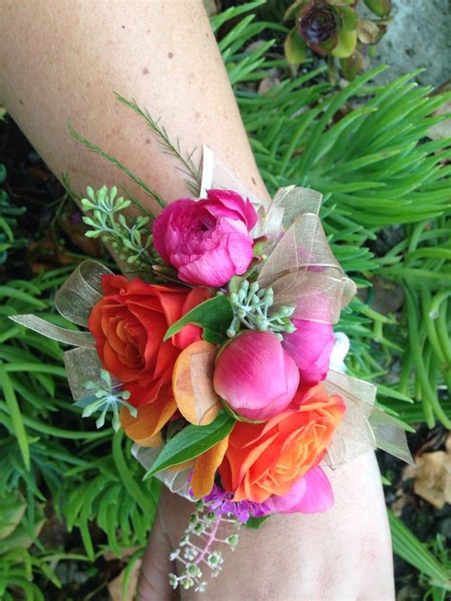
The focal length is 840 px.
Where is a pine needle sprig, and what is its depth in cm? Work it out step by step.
Position in the image: (168, 145)
Opposite edges: (116, 92), (200, 190)
Size in pixels = sqrt((200 - 116)^2 + (190 - 92)^2) = 129 px
Real size ≈ 4.9 cm
Depth = focal length * real size / size in pixels = 840 * 4.9 / 129 = 31.9 cm
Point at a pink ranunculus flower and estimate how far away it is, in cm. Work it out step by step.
Position in the image: (206, 237)
Opposite edges: (157, 250), (255, 223)
Size in pixels = sqrt((255 - 157)^2 + (250 - 223)^2) = 102 px
Real size ≈ 3.2 cm
Depth = focal length * real size / size in pixels = 840 * 3.2 / 102 = 26.4 cm
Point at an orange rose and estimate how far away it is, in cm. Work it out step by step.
Position in the image: (142, 332)
Opposite edges: (135, 404), (147, 283)
Size in pixels = sqrt((147 - 135)^2 + (404 - 283)^2) = 122 px
Real size ≈ 3.9 cm
Depth = focal length * real size / size in pixels = 840 * 3.9 / 122 = 26.9 cm
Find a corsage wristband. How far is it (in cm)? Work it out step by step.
Position in the image: (221, 354)
Opposite edges: (122, 99), (278, 510)
Size in pixels = sqrt((278 - 122)^2 + (510 - 99)^2) = 440 px
Real size ≈ 14.4 cm
Depth = focal length * real size / size in pixels = 840 * 14.4 / 440 = 27.5 cm
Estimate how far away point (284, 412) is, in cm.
26.7
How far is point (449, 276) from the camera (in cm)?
42.0
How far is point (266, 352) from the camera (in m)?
0.26
